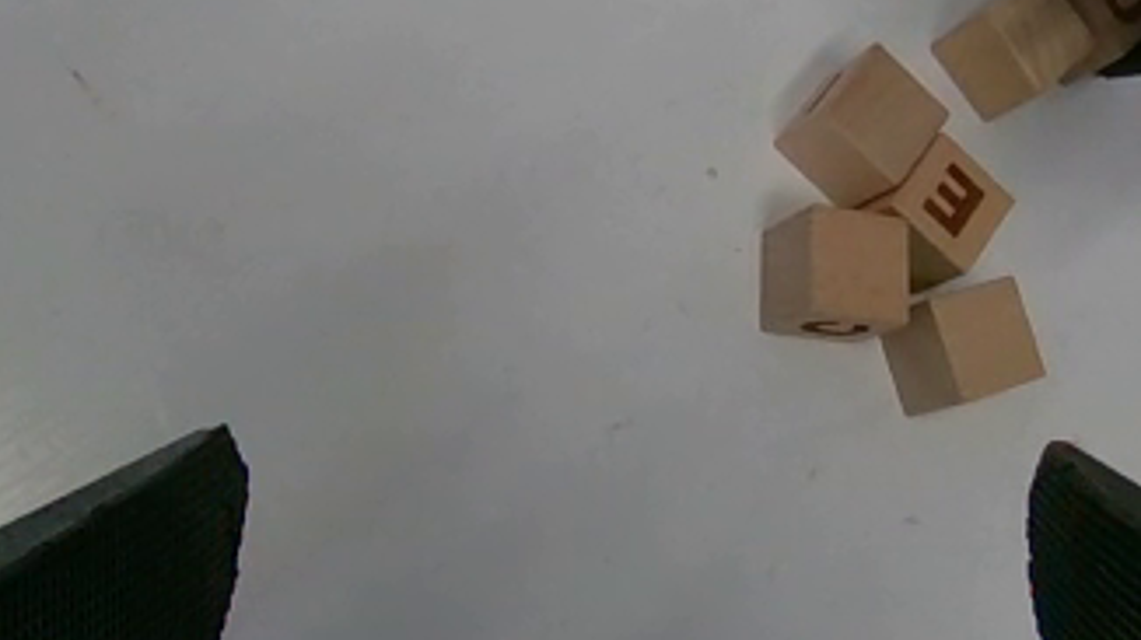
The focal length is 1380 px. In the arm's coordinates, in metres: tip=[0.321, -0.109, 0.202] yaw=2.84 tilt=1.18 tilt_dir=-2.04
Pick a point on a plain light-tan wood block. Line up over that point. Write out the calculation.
Plain light-tan wood block: pixel (960, 347)
Going straight down, the gripper lands at: (355, 571)
Gap right in the image: about 0.151 m
Gap up in the image: about 0.063 m
Image right, in the arm's axes = (cos(yaw), sin(yaw)) = (cos(2.84), sin(2.84)) = (-0.955, 0.297)
Image up, in the arm's axes = (-sin(yaw), cos(yaw)) = (-0.297, -0.955)
Move = gap right * image right + gap up * image up = 0.151 * (-0.955, 0.297) + 0.063 * (-0.297, -0.955) = (-0.163, -0.015) m
New position = tip + move = (0.321, -0.109) + (-0.163, -0.015) = (0.158, -0.124) m
Length of the move = sqrt((-0.163)^2 + (-0.015)^2) = 0.164 m
Lined up before moving (within 0.02 m)? 0.164 >= 0.02, so no
